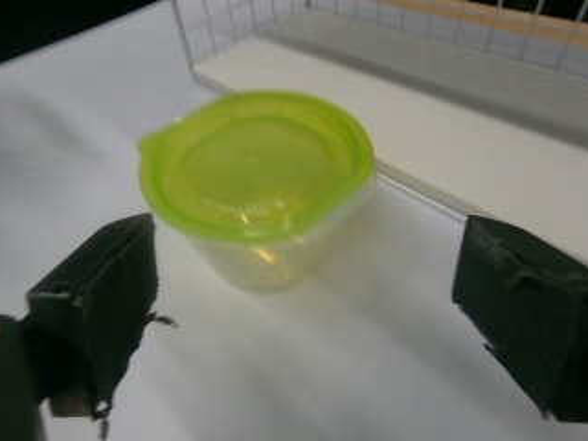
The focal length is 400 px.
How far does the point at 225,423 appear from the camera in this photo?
0.163 meters

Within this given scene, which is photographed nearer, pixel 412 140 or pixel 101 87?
pixel 412 140

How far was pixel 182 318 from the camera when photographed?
0.647 ft

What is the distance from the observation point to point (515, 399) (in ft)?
0.539

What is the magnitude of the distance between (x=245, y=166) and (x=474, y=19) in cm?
34.8

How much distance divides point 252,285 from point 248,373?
46 millimetres

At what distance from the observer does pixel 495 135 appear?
253mm

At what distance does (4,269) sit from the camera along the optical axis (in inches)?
8.87

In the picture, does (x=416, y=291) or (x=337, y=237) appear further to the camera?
(x=337, y=237)

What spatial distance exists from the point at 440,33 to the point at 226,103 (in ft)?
0.769

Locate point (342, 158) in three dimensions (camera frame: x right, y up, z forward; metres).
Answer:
(0.022, 0.028, 0.183)

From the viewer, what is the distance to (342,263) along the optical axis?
0.214 m

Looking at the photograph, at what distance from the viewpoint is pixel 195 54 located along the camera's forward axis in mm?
393

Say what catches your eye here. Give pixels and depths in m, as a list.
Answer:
- tub (260,188): 0.178 m

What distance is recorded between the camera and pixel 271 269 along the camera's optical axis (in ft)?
0.697

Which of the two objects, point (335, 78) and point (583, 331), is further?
point (335, 78)

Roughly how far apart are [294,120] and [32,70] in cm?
36.1

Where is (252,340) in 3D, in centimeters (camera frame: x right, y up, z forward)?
(-2.0, -5.7, 18.7)
